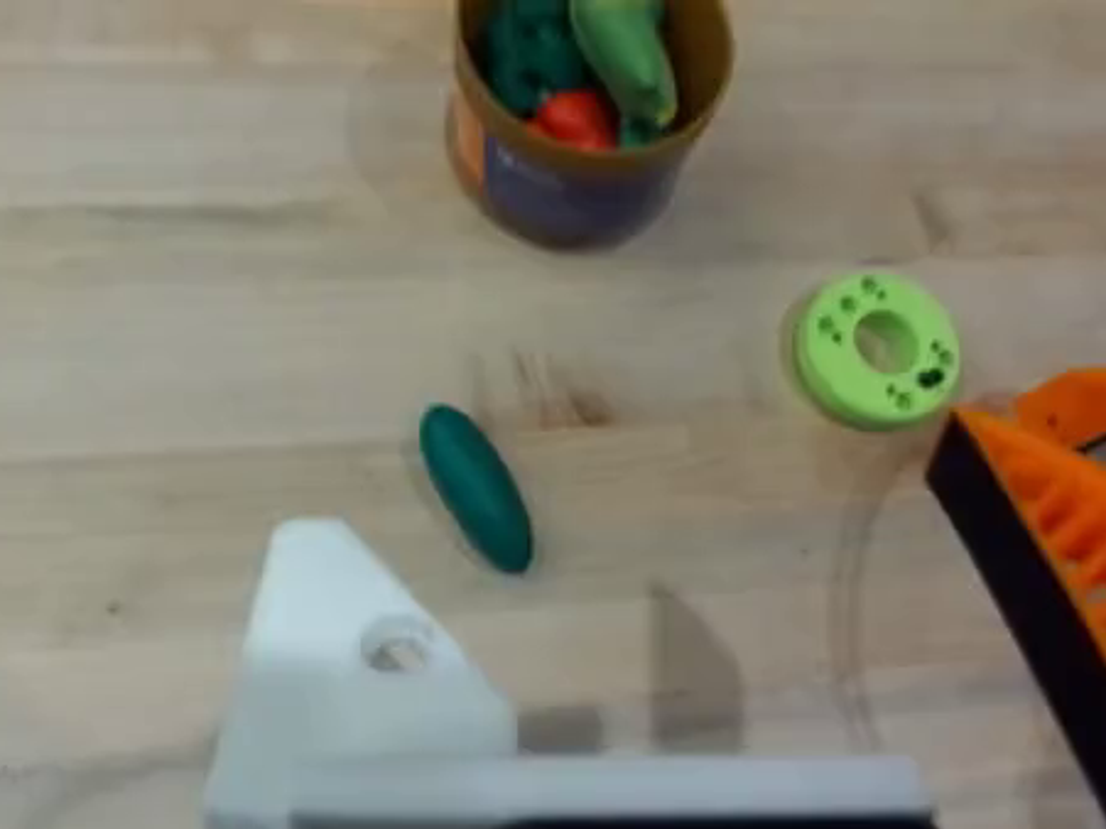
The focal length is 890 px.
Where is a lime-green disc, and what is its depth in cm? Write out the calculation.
Pixel: (879, 349)
Edges: (871, 273), (871, 430)
Span in the image = 430 - 273 = 157 px
Physical span ≈ 9.3 cm
Distance = focal length * physical span / span in the image = 890 * 9.3 / 157 = 52.7 cm
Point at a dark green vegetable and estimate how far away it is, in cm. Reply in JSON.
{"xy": [476, 491], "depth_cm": 42.3}
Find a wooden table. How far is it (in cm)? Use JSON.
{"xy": [25, 369], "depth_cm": 46.4}
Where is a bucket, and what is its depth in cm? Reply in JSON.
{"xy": [587, 111], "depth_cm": 44.3}
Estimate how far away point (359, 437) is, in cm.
47.4
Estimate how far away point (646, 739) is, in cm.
42.4
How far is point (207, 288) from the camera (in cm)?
49.9
